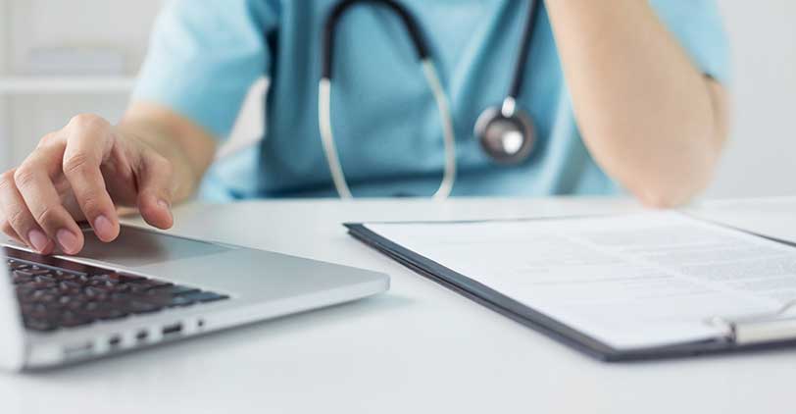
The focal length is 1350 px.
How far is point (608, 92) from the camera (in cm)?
105.2
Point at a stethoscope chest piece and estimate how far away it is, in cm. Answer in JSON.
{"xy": [506, 133], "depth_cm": 112.8}
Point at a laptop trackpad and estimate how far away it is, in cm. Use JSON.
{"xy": [144, 247], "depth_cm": 71.1}
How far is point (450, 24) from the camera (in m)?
1.193
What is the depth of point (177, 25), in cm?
117.5
